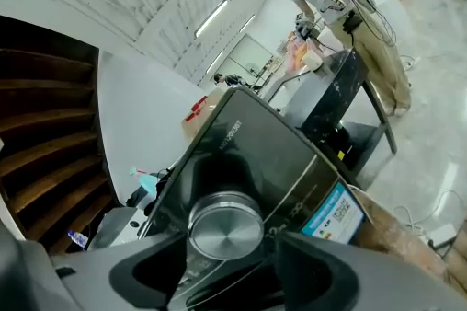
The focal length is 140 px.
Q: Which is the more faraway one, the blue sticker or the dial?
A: the blue sticker
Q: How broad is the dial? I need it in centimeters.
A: 6.0 centimetres
